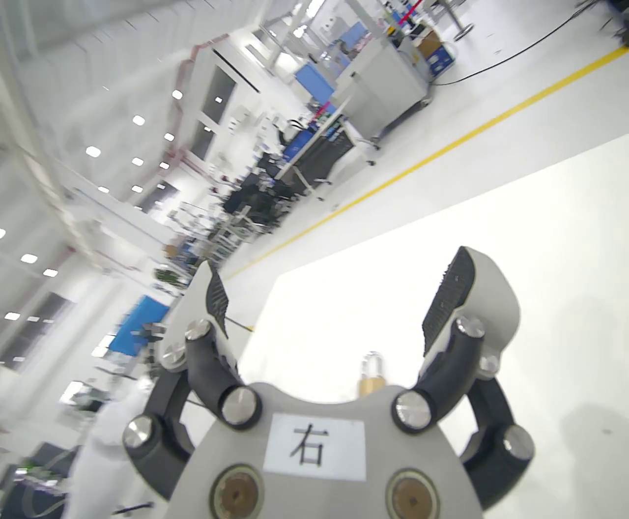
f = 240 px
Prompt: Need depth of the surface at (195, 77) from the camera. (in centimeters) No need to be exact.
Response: 466 cm

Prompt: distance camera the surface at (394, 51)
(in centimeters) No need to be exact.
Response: 240 cm

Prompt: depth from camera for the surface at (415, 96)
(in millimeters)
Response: 2689 mm

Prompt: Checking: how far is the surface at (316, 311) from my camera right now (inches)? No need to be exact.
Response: 23 in

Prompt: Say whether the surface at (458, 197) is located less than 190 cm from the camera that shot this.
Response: Yes

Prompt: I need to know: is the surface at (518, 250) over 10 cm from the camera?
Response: Yes

